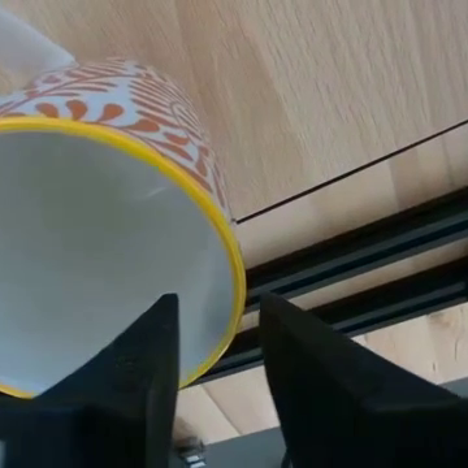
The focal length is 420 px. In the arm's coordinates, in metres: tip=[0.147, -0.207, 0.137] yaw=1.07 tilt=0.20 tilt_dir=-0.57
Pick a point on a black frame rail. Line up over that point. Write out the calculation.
Black frame rail: at (382, 260)
Going straight down, the gripper lands at: (226, 306)
Gap right in the picture ≈ 0.108 m
Gap up in the picture ≈ -0.075 m (measured in the arm's xy plane; from this camera angle, the point appears above the landing spot)
Picture right, in the arm's axes = (cos(yaw), sin(yaw)) = (cos(1.07), sin(1.07)) = (0.480, 0.877)
Picture up, in the arm's axes = (-sin(yaw), cos(yaw)) = (-0.877, 0.480)
Move = gap right * picture right + gap up * picture up = 0.108 * (0.480, 0.877) + (-0.075) * (-0.877, 0.480) = (0.118, 0.059) m
Target = tip + move = (0.147, -0.207) + (0.118, 0.059) = (0.265, -0.148) m
Distance to move = sqrt(0.118^2 + 0.059^2) = 0.132 m
Already lined up (within 0.02 m)? 0.132 >= 0.02, so no
